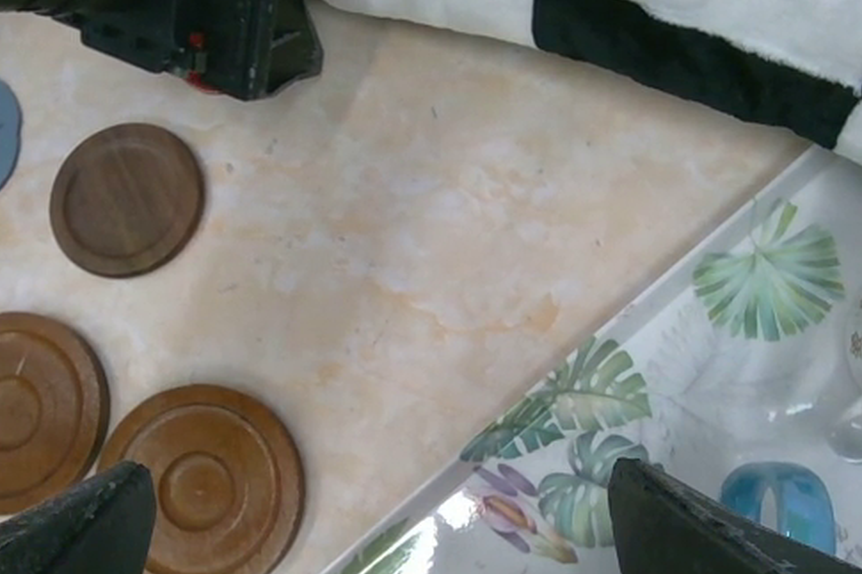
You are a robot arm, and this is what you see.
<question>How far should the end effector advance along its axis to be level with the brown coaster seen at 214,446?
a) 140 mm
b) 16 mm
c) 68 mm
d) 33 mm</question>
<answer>a</answer>
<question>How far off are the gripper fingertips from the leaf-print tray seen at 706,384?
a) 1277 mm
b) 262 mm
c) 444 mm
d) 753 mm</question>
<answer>b</answer>
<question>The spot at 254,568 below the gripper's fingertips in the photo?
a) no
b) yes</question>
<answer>b</answer>
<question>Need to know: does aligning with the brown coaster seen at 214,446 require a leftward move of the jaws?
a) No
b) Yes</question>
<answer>b</answer>
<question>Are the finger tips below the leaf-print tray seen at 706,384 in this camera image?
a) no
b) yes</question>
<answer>b</answer>
